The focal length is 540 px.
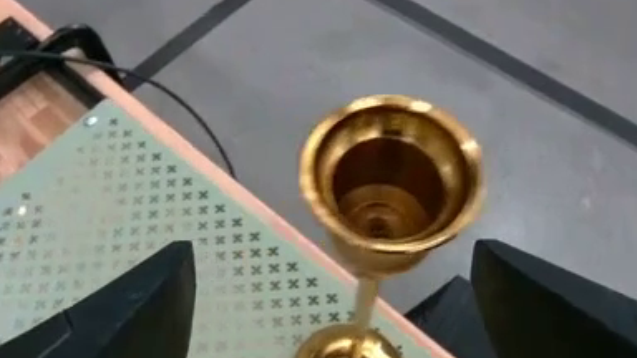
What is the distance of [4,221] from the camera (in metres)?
0.36

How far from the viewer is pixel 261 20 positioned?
5.878ft

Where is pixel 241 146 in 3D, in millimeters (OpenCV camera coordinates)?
(-221, -92, 1532)

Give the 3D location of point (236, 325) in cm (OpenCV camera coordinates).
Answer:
(-5.0, 8.8, 32.3)

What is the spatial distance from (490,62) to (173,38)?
1013 millimetres

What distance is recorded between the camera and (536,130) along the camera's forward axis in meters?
1.55

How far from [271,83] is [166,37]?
1.348 ft

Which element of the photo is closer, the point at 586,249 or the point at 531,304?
the point at 531,304

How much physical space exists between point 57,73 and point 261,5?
1.33 meters

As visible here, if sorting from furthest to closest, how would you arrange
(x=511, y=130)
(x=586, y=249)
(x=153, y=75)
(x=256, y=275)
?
(x=153, y=75)
(x=511, y=130)
(x=586, y=249)
(x=256, y=275)

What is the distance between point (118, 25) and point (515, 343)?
192.1 centimetres

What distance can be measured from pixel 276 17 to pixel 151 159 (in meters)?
1.51

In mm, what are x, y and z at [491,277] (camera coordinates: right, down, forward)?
(32, 18, 100)

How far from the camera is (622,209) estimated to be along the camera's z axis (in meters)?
1.42

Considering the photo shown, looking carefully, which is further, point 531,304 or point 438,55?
point 438,55

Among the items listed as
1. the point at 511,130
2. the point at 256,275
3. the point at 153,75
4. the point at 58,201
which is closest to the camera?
the point at 256,275

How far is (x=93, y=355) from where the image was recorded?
6.2 cm

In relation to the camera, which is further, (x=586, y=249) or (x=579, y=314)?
(x=586, y=249)

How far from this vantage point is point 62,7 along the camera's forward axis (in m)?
1.84

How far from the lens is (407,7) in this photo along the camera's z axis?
181.0cm

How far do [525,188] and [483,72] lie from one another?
411mm

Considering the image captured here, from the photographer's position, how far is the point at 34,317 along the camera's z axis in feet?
1.07

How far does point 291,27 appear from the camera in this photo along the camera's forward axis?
1771 mm
